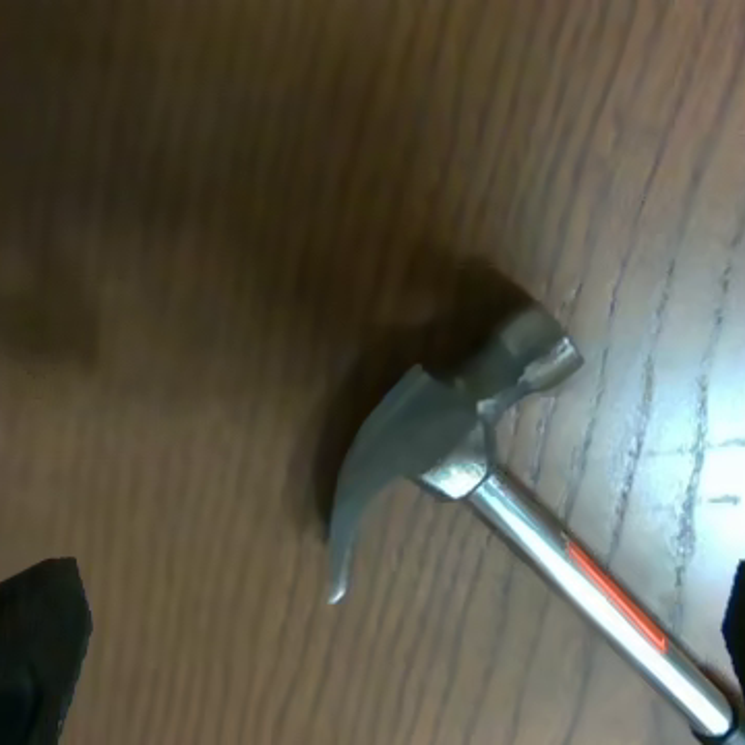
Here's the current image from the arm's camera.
Does pointing the jaws straight at the hammer at [423, 441] require an upward or a downward shift in the gripper camera image? Answer: up
